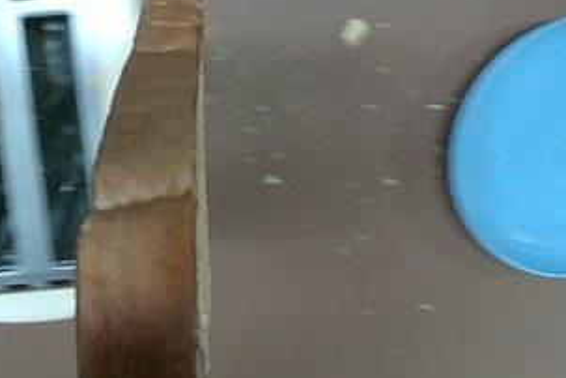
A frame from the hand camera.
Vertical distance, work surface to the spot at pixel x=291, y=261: 0.0 centimetres.
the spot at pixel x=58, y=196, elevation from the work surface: 15.3 centimetres.
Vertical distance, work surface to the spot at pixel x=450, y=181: 2.0 centimetres.
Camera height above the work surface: 50.8 centimetres.
